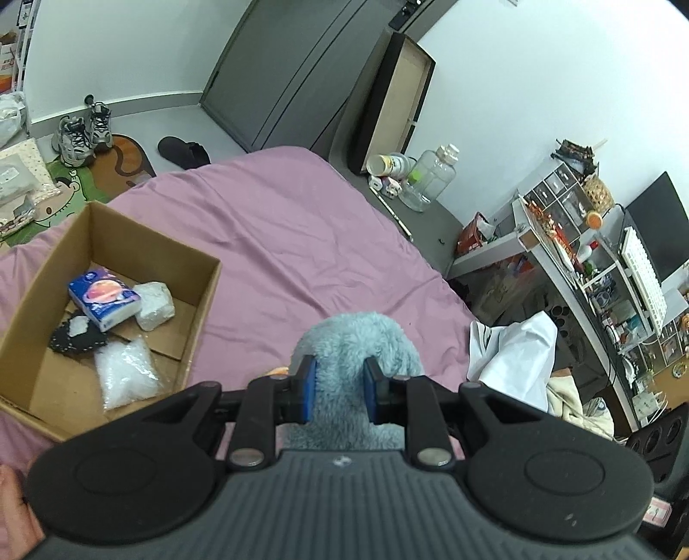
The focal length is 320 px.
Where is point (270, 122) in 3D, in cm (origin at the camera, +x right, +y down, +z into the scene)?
(-30.0, -70.6, 123.0)

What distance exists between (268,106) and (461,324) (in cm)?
117.0

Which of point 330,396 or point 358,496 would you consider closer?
point 358,496

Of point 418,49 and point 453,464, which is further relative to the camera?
point 418,49

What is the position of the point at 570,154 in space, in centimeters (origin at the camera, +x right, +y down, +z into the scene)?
(68.3, -39.4, 71.0)

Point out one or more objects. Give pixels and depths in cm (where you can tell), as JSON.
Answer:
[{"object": "rectangular cardboard box", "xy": [201, 302]}, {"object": "glossy tissue pack", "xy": [103, 298], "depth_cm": 23.1}, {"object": "white crinkled packet", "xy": [153, 306], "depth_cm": 27.1}]

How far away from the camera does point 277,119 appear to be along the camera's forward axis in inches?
47.55

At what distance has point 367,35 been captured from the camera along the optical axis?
882mm

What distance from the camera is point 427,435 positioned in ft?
0.221

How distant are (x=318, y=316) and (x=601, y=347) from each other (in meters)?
0.693

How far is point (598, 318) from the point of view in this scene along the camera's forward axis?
700 mm

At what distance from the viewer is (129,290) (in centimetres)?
25.6

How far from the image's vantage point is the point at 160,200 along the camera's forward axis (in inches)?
14.47

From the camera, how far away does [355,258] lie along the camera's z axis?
1.784ft

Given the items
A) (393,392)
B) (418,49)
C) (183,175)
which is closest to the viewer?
(393,392)

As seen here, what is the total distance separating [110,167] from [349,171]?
32.20 inches

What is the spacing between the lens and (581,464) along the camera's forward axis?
0.151ft

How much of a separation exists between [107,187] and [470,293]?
128.1 centimetres
